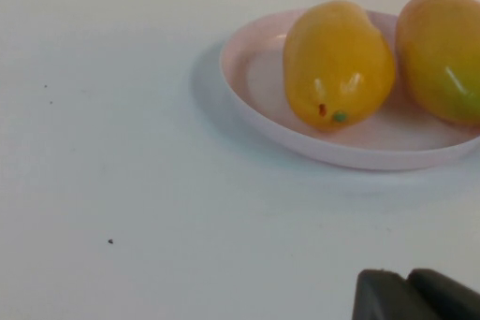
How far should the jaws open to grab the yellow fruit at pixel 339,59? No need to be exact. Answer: roughly 6 cm
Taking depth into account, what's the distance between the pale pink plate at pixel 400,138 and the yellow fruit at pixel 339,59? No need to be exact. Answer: roughly 7 cm
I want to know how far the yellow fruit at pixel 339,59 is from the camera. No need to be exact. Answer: roughly 31 cm
